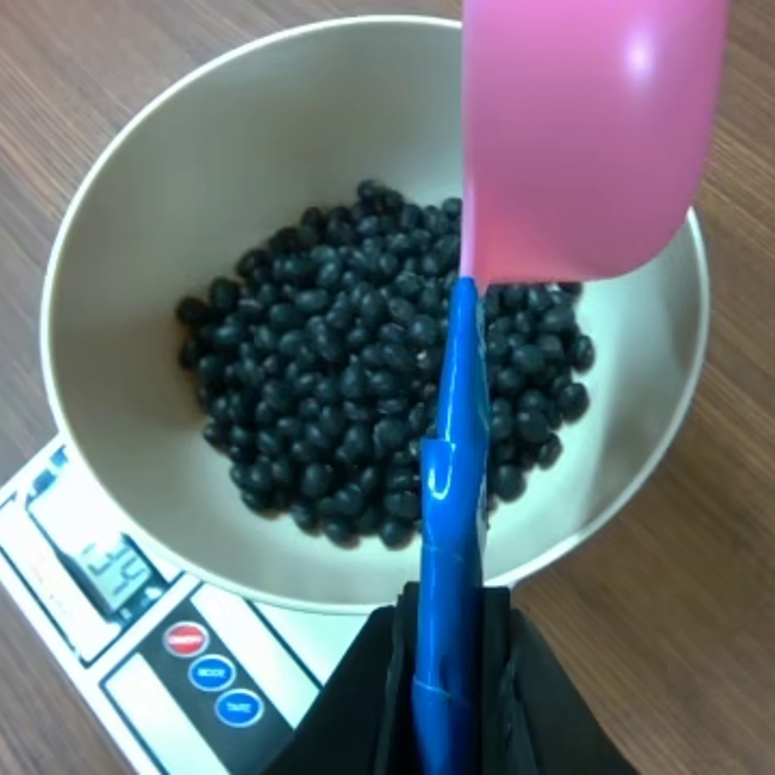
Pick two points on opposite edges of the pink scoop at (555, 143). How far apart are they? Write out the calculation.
Actual size ≈ 3.8 cm
Edge pixels: (465, 142), (706, 145)
Apparent size = sqrt((706 - 465)^2 + (145 - 142)^2) = 241 px
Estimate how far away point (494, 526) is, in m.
0.208
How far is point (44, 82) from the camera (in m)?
0.335
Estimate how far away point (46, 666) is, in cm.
24.6
